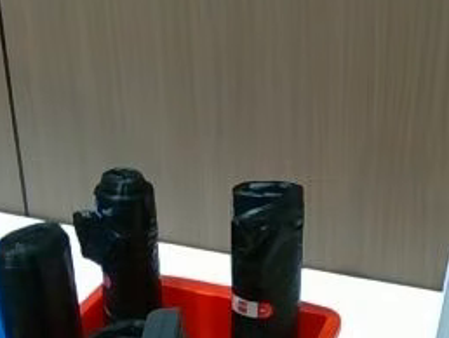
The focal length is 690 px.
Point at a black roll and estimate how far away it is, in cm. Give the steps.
Location: (267, 225)
Edges: (232, 306), (296, 306)
Size in the image = 296 − 232 = 64 px
Physical size ≈ 4.1 cm
Depth = focal length × physical size / size in the image = 690 × 4.1 / 64 = 44.2 cm
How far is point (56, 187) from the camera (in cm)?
72.0
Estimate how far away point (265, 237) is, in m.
0.41
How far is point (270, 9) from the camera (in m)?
0.59
